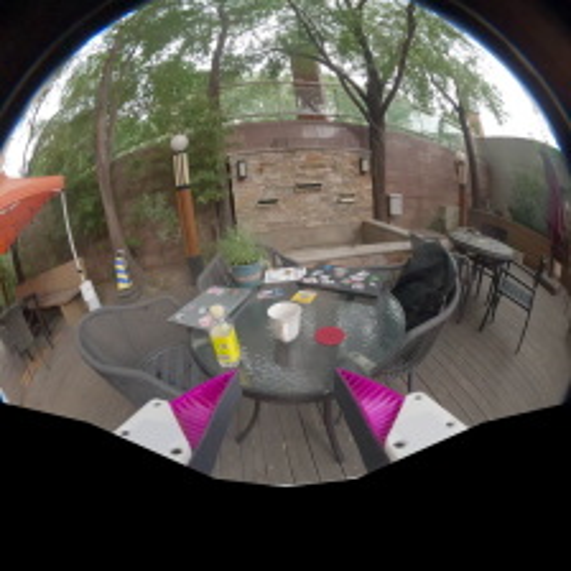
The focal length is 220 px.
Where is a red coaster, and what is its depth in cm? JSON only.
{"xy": [325, 335], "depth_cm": 64.9}
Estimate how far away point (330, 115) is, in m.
2.969
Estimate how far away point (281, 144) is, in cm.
305.2
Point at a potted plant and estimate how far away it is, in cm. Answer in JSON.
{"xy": [238, 248], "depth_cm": 94.0}
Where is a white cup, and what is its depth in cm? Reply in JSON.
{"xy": [284, 317], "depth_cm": 64.8}
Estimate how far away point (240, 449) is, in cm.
88.4
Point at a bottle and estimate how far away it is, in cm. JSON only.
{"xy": [223, 335], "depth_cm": 51.2}
